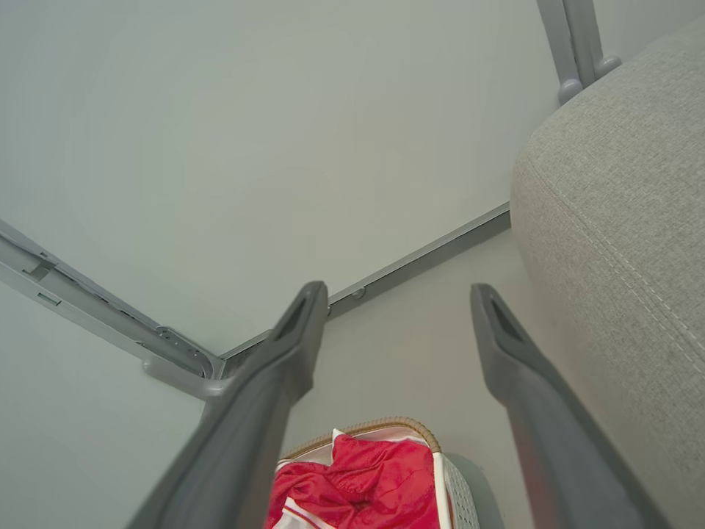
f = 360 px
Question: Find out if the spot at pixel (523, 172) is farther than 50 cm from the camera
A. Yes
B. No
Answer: B. No

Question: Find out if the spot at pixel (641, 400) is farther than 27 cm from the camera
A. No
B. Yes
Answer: A. No

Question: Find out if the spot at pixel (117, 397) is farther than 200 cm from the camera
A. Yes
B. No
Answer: B. No

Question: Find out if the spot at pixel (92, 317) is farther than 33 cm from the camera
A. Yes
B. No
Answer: A. Yes

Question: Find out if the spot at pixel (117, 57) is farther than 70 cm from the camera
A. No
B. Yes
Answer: A. No

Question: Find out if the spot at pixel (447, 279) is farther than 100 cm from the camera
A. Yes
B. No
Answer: B. No

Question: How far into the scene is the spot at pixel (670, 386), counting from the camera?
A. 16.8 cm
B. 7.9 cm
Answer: A. 16.8 cm

